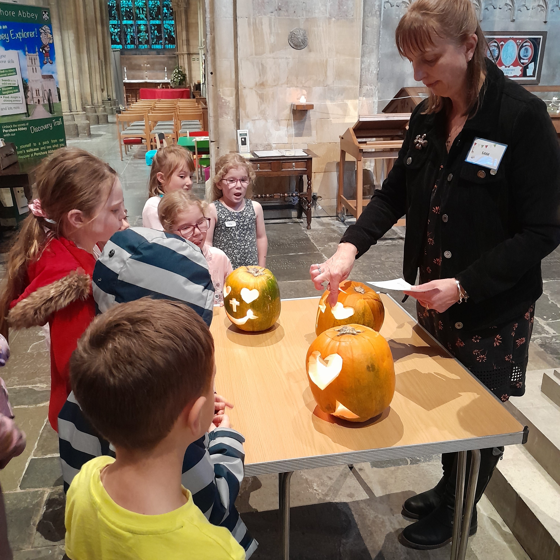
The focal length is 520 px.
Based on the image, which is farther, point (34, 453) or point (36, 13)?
point (36, 13)

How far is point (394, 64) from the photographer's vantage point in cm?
751

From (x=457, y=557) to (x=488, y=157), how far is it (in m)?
1.32

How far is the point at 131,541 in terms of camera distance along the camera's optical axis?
890mm

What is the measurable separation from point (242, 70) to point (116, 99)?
17000 mm

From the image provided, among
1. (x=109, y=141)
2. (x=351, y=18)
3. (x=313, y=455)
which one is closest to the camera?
(x=313, y=455)

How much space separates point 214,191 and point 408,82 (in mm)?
5254

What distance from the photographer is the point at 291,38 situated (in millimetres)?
6574

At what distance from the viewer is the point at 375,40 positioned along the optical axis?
7098 millimetres

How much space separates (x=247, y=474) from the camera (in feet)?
4.09

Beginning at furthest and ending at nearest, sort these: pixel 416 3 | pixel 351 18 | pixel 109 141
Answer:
1. pixel 109 141
2. pixel 351 18
3. pixel 416 3

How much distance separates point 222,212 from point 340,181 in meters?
4.06

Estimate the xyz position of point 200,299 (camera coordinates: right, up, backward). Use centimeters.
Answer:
(-19, -5, -122)

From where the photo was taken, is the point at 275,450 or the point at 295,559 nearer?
the point at 275,450

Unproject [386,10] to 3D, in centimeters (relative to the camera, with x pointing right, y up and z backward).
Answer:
(148, 375, -720)

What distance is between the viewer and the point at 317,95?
6.91m

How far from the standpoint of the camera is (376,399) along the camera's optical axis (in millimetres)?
1384

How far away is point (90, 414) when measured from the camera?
0.93 meters

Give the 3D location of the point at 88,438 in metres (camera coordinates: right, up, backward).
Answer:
(-0.45, -0.37, -1.23)

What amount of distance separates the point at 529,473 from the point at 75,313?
200 cm

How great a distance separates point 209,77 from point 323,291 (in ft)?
13.3

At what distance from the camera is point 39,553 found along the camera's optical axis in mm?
2150

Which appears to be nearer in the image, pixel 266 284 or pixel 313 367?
pixel 313 367
